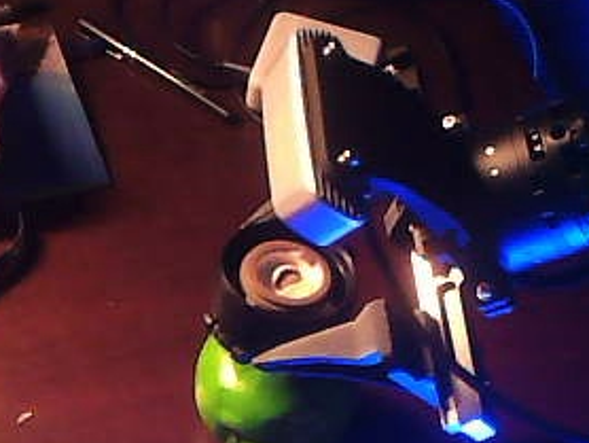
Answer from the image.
(1) I need the actual distance from the cap at (280,278) to the green apple at (259,403), not the on-screen one. Report lengths in inches.
Solution: 2.4 inches
(2) Give me the range from the camera to the green apple at (259,403). Report lengths in inches.
Solution: 17.1 inches
(3) Give the depth of the cap at (280,278) relative to the camera. Report lengths in inches.
Solution: 16.5 inches
(4) depth from camera for point (382,312)
Report lengths in inches.
Solution: 13.8 inches
(5) which one closer to camera, point (30,37) or point (492,363)?
Solution: Point (492,363)
